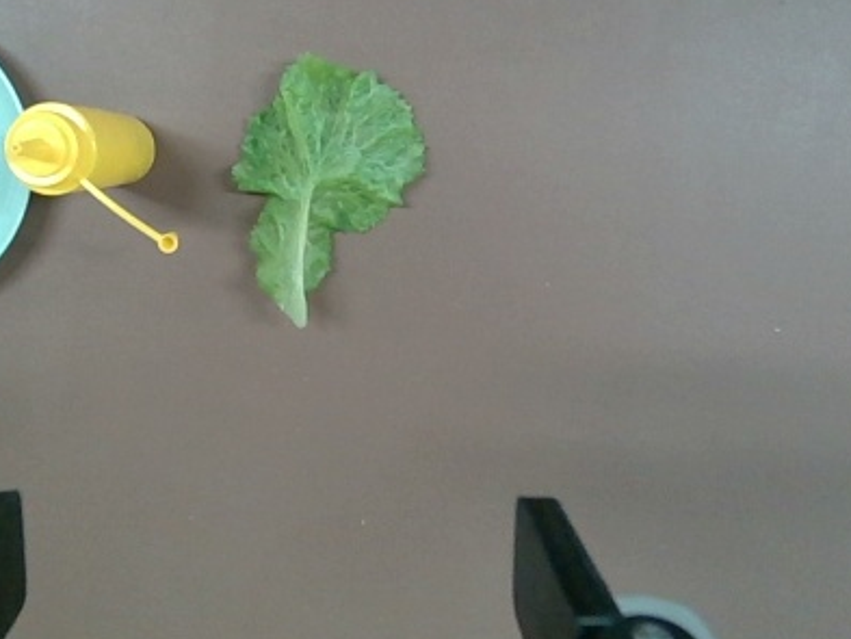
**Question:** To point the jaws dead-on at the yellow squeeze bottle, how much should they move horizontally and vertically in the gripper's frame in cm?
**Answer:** left: 12.1 cm / up: 6.1 cm

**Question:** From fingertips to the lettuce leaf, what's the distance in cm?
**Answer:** 39.9 cm

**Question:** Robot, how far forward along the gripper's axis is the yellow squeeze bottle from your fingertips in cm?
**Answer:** 26.5 cm

